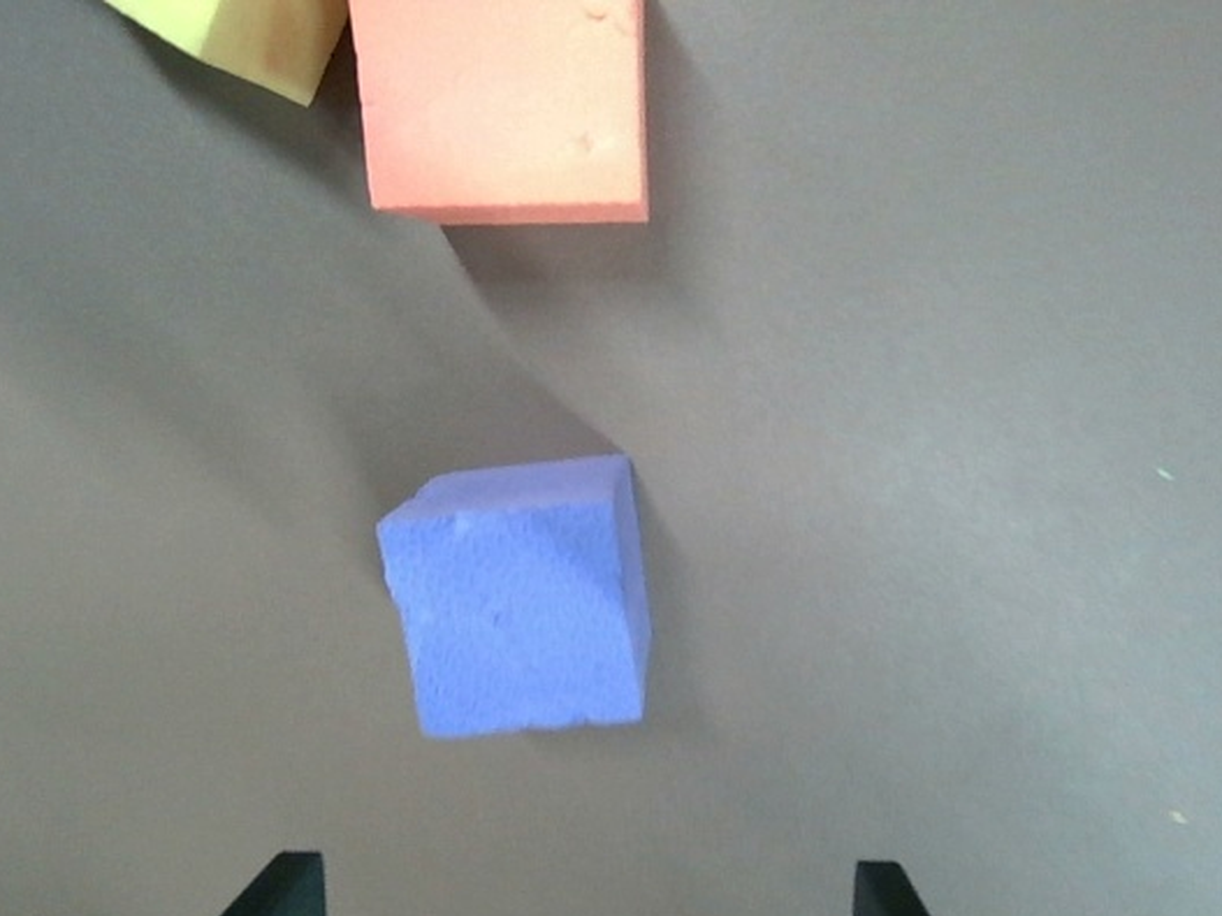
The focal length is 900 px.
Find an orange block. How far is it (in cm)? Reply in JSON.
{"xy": [504, 105], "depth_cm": 18.6}
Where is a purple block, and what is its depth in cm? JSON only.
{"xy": [513, 566], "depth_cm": 21.8}
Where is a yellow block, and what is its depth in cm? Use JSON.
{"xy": [277, 45], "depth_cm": 20.9}
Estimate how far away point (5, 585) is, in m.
0.286
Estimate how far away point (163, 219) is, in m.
0.250
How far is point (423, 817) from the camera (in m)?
0.310
